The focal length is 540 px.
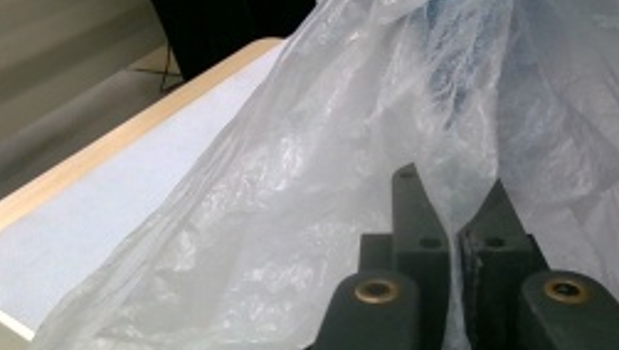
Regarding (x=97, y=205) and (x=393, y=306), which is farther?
(x=97, y=205)

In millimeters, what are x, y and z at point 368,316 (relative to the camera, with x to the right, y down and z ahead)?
(8, 18, 67)

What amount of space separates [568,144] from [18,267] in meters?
0.41

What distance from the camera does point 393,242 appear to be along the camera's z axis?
0.273 ft

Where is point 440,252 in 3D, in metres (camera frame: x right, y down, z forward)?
(0.020, 0.012, 0.079)

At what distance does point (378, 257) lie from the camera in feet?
0.29

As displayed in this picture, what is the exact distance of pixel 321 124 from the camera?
0.16 m

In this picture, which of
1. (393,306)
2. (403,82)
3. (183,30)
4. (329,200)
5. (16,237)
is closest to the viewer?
(393,306)

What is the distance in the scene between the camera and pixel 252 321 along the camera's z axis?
0.16 metres

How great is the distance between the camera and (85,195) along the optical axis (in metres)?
0.49

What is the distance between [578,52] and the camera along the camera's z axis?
151mm

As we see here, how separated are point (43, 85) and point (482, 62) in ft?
5.66

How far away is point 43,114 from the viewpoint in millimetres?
1658

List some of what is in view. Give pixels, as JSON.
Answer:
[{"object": "film", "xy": [459, 85]}]

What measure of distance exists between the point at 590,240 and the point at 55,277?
37.0cm

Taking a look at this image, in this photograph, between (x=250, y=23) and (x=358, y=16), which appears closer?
(x=358, y=16)

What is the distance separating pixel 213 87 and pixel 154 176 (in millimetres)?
195

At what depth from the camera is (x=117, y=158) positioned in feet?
1.73
